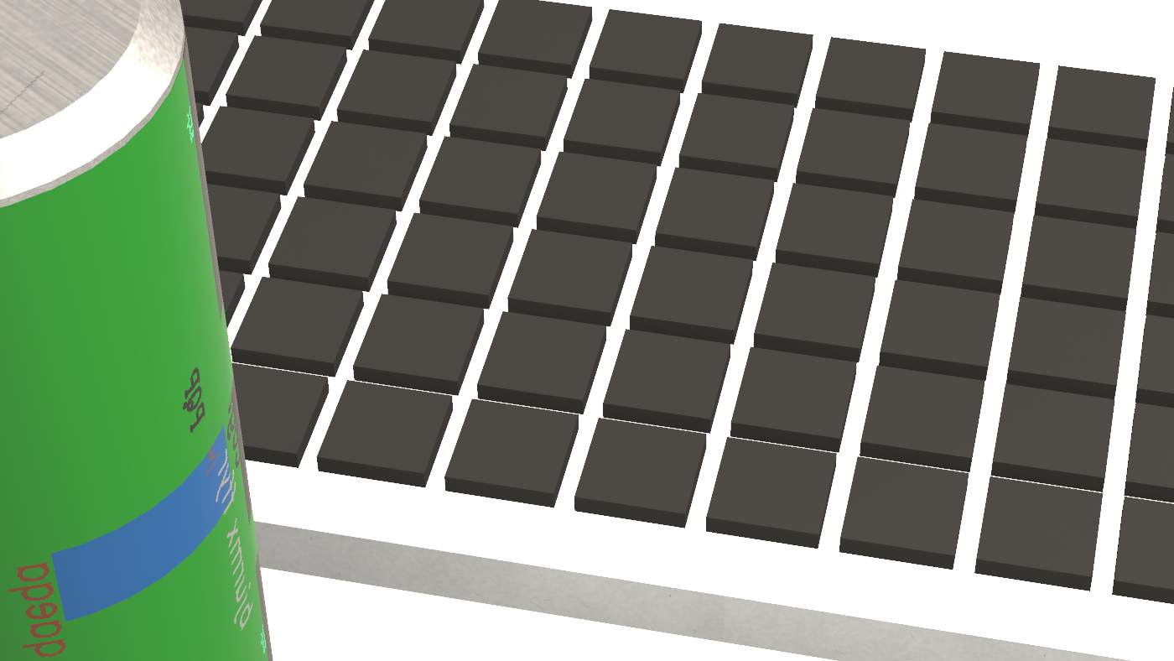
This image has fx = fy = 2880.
Give an estimate of the distance between the spot at (689, 77) and the spot at (129, 388). Give it in m. Use a full sentence.
The distance from the spot at (689, 77) to the spot at (129, 388) is 0.189 metres.
What's the distance to the spot at (464, 261) from the camera position in m? Use a full sentence.
The camera is separated from the spot at (464, 261) by 0.443 metres.
Quick one: the spot at (129, 388) or the spot at (324, 31), which is farther out from the camera? Use a full sentence.
Between the spot at (324, 31) and the spot at (129, 388), the one lying at greater depth is the spot at (324, 31).
Where along the depth axis is the spot at (542, 257), counting from the camera in m? Use a full sentence.
The distance from the camera to the spot at (542, 257) is 0.444 metres.
How far away from the viewer does the spot at (689, 77) sit in m? Use a full sentence.
The spot at (689, 77) is at a depth of 0.480 metres.
